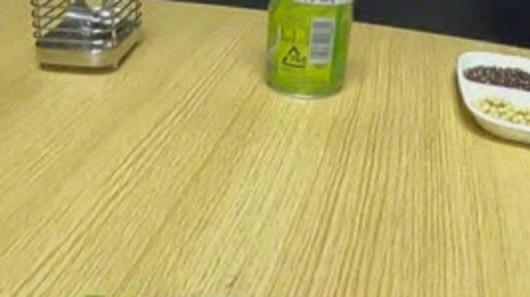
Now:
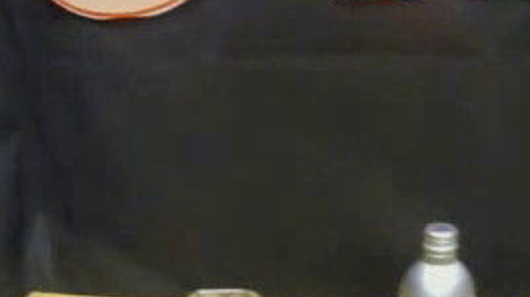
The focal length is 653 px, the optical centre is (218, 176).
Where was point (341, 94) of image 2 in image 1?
out of view
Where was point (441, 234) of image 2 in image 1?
out of view
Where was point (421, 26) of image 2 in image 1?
out of view
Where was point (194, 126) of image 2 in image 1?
out of view
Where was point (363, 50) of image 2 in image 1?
out of view
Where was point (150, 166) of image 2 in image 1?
out of view
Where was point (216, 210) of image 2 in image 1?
out of view
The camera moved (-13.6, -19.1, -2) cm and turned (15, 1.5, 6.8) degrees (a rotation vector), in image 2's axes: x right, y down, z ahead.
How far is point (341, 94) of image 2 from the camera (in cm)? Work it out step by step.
Same point in image 1: out of view, so can't triangulate
Depth by eye ≈ 76.1 cm
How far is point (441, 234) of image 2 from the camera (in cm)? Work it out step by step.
Same point in image 1: out of view, so can't triangulate
Depth by eye ≈ 49.0 cm
